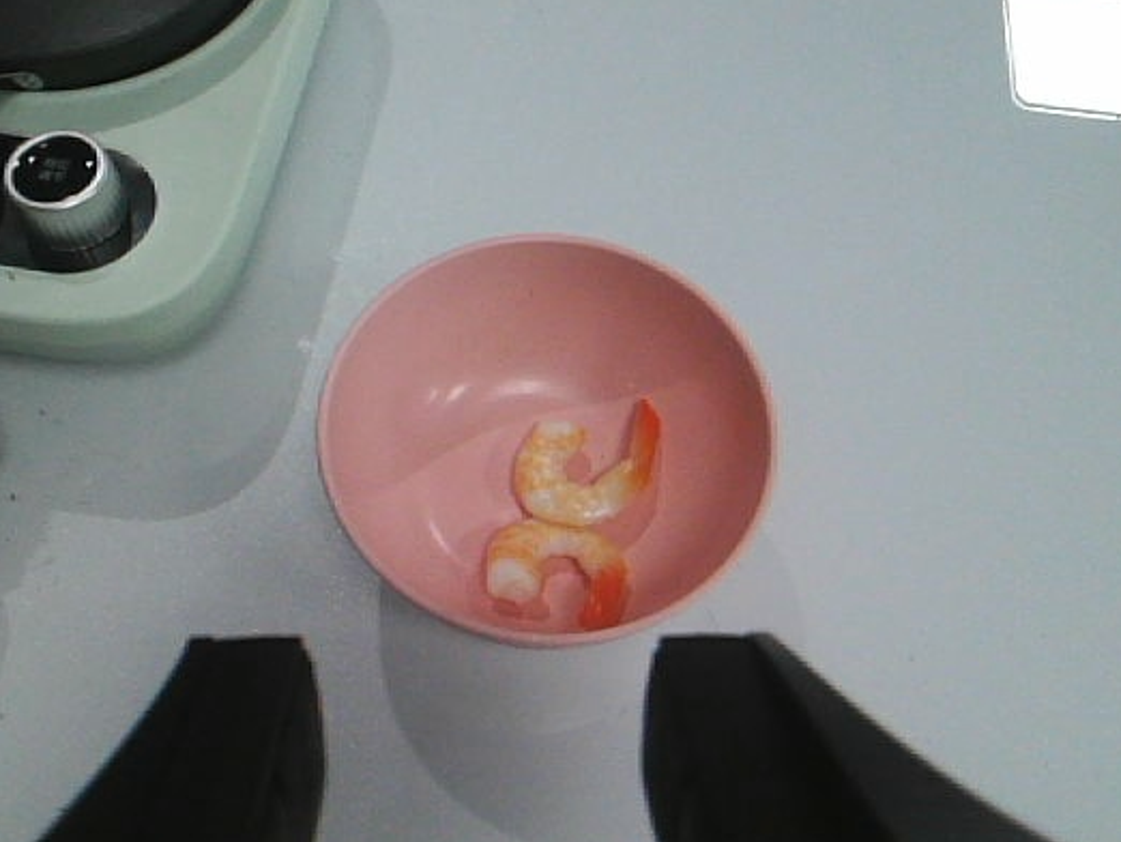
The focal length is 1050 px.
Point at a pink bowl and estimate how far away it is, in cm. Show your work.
Pixel: (514, 331)
Edge pixels: (393, 286), (698, 591)
Apparent span = √((698 − 393)² + (591 − 286)²) = 431 px
True span ≈ 13.2 cm
Distance from the camera = focal length × true span ÷ apparent span = 1050 × 13.2 ÷ 431 = 32.2 cm
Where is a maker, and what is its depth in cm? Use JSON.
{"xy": [31, 134], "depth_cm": 36.3}
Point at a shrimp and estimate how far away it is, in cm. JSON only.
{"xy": [518, 550], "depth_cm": 33.3}
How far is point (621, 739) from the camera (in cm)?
32.3
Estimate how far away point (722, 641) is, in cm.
10.8
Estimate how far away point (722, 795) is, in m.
0.089
